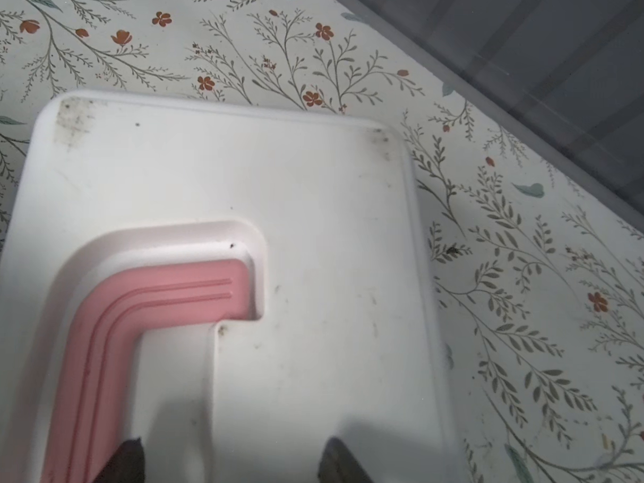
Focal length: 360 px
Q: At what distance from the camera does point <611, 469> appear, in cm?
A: ~27.5 centimetres
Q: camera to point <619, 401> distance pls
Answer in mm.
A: ~296 millimetres
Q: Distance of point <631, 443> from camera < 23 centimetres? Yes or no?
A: no
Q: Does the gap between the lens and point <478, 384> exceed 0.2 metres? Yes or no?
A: yes
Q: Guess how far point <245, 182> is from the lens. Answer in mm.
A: ~116 millimetres
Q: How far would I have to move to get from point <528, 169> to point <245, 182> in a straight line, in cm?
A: ~30.8 centimetres
